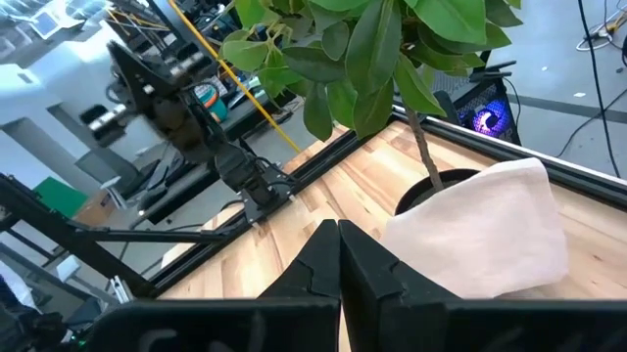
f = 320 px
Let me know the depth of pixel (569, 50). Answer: Approx. 7 feet.
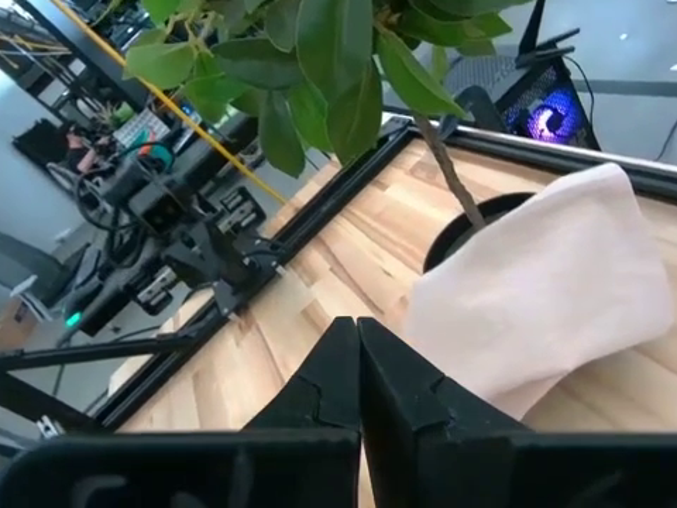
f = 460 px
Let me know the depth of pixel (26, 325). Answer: Approx. 11 feet.
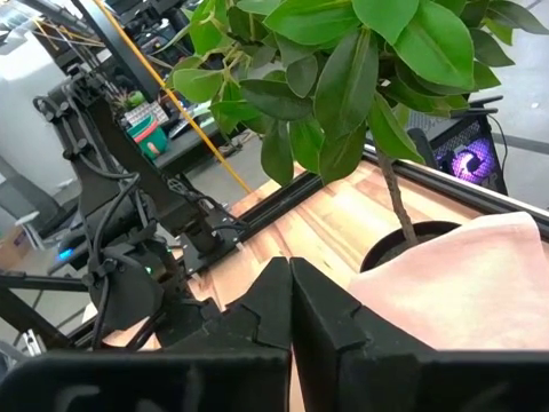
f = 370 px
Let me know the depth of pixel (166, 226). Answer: Approx. 2 feet.
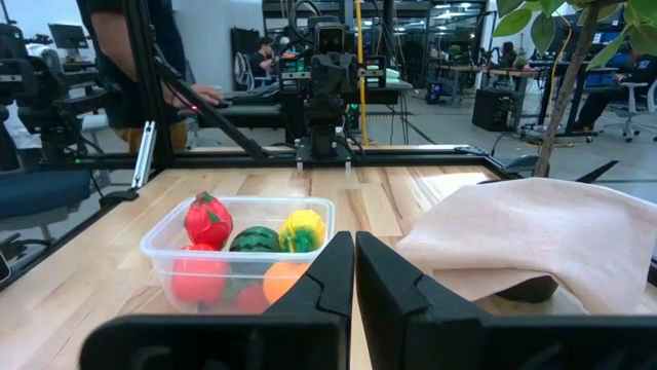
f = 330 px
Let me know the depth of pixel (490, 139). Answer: Approx. 13 feet.
